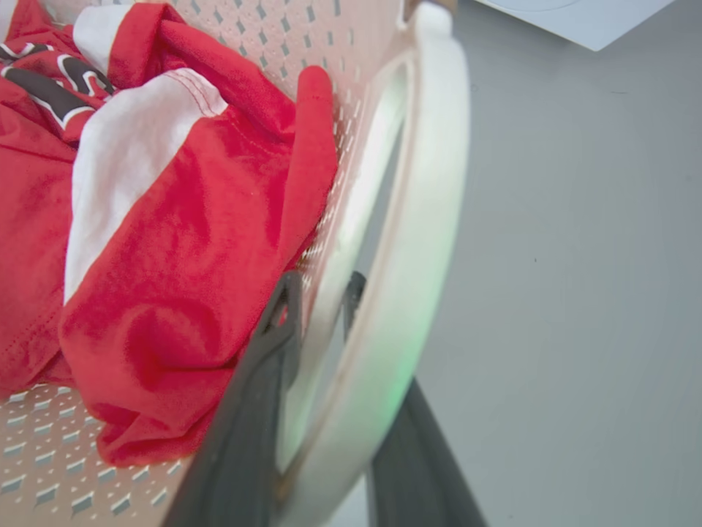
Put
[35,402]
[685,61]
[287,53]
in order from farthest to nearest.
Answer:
[685,61]
[287,53]
[35,402]

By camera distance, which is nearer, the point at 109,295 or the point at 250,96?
the point at 109,295

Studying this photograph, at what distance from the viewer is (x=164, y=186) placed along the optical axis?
175 millimetres

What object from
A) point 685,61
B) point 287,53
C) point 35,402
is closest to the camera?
point 35,402

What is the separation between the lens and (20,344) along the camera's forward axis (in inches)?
5.91

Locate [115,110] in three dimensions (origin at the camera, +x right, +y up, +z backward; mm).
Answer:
(-118, 77, -166)

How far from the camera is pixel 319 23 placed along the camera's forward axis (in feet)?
0.561

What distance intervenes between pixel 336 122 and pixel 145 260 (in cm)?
12.2

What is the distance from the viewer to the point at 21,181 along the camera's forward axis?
15.2 centimetres

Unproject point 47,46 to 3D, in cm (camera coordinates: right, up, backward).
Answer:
(-16.8, 12.1, -17.7)

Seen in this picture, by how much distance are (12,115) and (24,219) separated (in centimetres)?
5.4

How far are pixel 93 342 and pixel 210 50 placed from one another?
17.6 centimetres

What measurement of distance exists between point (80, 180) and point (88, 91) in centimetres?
5.8

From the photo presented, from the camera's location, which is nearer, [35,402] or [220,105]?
[35,402]

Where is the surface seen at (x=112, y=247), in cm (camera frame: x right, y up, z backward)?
(-10.9, 0.8, -15.4)

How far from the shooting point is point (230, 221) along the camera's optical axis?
0.182 meters

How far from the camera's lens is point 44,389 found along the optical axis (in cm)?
15.9

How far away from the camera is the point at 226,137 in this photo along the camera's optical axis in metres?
0.199

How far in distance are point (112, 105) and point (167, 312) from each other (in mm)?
109

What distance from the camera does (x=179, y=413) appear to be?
151mm

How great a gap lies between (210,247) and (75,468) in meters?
0.106

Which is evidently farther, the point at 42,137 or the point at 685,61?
the point at 685,61

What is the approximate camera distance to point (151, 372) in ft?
0.497
